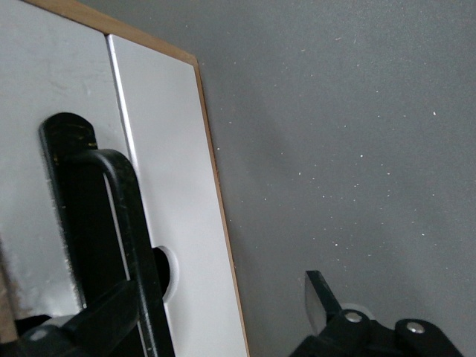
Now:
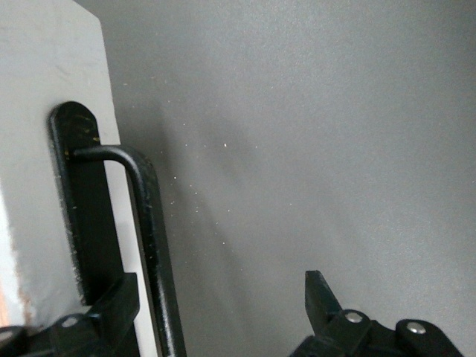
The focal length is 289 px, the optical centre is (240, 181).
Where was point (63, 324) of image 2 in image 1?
on the gripper
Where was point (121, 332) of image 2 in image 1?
on the gripper
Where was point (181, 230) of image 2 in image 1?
[364, 219]
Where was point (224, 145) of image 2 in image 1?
[432, 115]
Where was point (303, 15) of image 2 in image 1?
out of view
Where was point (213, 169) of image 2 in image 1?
[413, 146]
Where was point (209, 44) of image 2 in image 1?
out of view
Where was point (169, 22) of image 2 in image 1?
out of view
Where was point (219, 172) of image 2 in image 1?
[421, 150]
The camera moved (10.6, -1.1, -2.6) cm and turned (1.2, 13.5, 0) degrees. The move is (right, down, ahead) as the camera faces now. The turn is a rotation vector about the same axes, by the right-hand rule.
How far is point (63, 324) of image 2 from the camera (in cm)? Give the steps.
In image 1: it moves with the camera, so can't triangulate
Depth by eye ≈ 10.3 cm
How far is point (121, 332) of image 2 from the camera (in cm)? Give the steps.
In image 1: it moves with the camera, so can't triangulate
Depth by eye ≈ 13.0 cm
